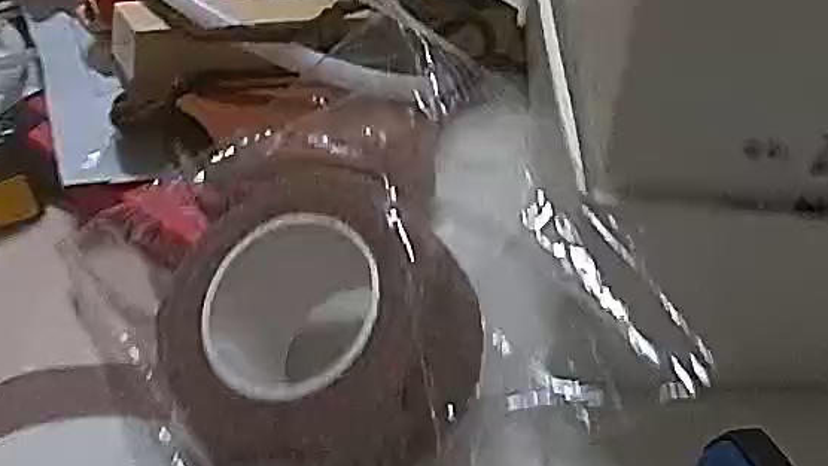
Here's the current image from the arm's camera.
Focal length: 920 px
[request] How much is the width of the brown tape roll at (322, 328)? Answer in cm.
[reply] ~4.6cm
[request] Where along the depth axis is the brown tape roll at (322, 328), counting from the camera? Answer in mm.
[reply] ~127mm
